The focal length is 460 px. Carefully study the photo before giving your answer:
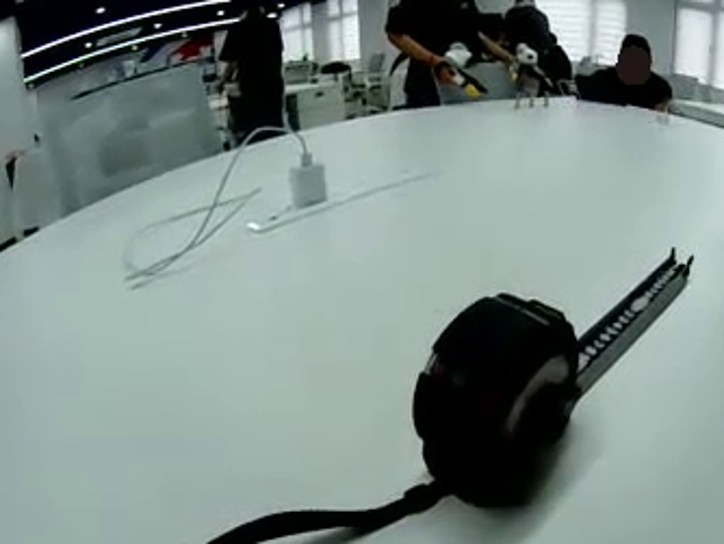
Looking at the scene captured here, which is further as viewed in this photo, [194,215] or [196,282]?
[194,215]

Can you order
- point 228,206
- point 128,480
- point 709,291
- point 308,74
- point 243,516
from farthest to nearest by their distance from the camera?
point 308,74 > point 228,206 > point 709,291 > point 128,480 > point 243,516

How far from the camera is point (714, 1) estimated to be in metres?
3.180

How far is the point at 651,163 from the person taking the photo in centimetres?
74.2

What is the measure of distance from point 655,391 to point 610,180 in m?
0.493

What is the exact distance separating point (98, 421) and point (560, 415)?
30.9cm

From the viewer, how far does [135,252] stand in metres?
0.571

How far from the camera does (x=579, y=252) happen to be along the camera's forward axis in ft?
1.371

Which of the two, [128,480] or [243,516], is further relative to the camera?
[128,480]

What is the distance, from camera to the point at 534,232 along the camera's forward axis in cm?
46.7

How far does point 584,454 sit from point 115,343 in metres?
0.385

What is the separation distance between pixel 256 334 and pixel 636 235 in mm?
406

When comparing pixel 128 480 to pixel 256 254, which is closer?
pixel 128 480

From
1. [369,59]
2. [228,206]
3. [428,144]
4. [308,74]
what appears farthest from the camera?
[369,59]

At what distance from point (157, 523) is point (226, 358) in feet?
0.465

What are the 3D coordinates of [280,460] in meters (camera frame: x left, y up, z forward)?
(0.048, -0.101, 0.236)

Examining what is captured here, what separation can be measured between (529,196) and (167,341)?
0.465 meters

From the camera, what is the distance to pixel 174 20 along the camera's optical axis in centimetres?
535.7

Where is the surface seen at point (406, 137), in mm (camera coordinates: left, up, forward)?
(-86, 296, 977)

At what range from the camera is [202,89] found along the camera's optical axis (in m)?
1.092

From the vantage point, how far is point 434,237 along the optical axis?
1.560ft

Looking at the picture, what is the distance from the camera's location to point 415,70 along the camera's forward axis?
5.010 ft

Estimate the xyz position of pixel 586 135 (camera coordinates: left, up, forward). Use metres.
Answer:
(-0.507, 0.346, 0.967)
